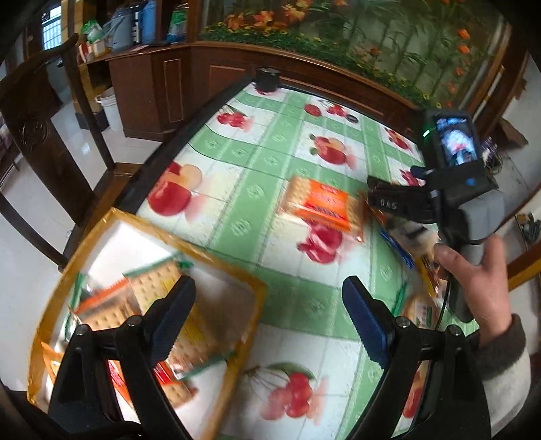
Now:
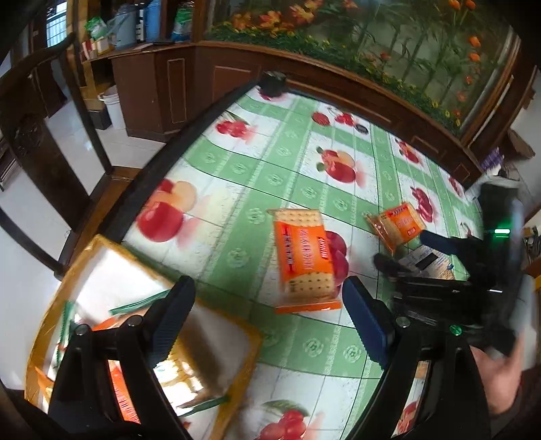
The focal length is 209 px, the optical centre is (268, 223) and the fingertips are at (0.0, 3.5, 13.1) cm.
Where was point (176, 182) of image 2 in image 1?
[183, 165]
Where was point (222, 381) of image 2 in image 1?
[229, 338]
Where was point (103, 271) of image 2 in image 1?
[116, 243]
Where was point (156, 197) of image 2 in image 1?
[166, 177]
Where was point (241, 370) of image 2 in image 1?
[246, 329]
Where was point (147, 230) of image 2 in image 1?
[157, 206]
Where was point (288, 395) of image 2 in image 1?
[292, 356]
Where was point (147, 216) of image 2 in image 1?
[157, 194]
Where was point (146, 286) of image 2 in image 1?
[157, 253]
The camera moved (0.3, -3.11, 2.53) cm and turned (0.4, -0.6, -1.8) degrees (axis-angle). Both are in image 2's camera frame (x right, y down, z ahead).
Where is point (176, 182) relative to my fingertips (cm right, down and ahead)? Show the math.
Same point in image 1: (183, 165)
Lens distortion: too large to triangulate
Depth by eye ≈ 24.2 cm
Right of the camera ≈ -11.6 cm
Down from the camera ≈ -5.2 cm
From the fingertips = (right, down, depth) − fingertips = (-11.6, -5.2, 24.2) − (0.0, 3.5, 13.1) = (-11.6, -8.7, 11.1) cm
If I closed now, would that point be between the fingertips? no
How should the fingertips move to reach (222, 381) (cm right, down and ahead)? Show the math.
Same point in image 1: (229, 338)
Lens distortion: too large to triangulate
Depth by eye ≈ 12.8 cm
Right of the camera ≈ -3.6 cm
Down from the camera ≈ 12.6 cm
From the fingertips = (right, down, depth) − fingertips = (-3.6, 12.6, 12.8) − (0.0, 3.5, 13.1) = (-3.6, 9.1, -0.3) cm
If I closed now, would that point be between the fingertips? no
